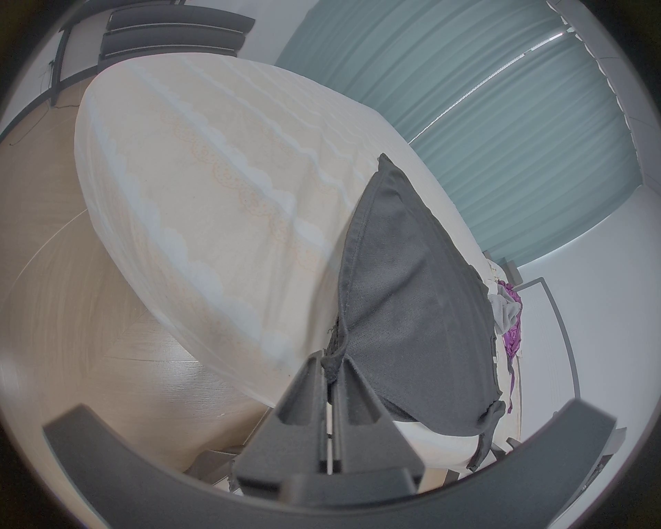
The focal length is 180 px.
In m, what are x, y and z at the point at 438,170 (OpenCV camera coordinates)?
(0.944, -0.813, 1.295)

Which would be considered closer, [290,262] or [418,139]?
[290,262]

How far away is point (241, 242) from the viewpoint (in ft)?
0.332

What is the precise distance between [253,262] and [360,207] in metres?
0.129

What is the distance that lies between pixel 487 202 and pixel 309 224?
75.13 inches

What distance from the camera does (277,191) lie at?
129mm

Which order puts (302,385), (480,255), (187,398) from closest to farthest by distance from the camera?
(302,385)
(187,398)
(480,255)

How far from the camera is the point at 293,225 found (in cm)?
12.7

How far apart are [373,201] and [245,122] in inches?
6.53

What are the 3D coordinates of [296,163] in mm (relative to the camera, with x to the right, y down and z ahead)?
(-32, -98, 156)

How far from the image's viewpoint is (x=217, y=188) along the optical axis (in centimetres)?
10.1

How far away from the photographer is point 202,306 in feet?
0.290

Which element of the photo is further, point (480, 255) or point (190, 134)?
point (480, 255)

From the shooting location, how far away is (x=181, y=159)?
9.1 cm

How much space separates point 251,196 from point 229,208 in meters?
0.018

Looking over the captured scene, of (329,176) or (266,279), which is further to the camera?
(329,176)

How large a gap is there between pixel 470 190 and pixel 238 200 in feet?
6.093

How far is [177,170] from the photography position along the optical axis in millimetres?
88

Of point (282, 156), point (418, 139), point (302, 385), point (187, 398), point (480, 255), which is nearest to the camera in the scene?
point (302, 385)

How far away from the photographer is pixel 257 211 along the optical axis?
113 millimetres

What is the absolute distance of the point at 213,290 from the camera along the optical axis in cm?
8.9

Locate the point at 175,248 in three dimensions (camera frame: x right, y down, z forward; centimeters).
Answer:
(-8.9, -0.9, 8.3)

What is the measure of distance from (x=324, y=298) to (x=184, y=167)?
13.4 cm
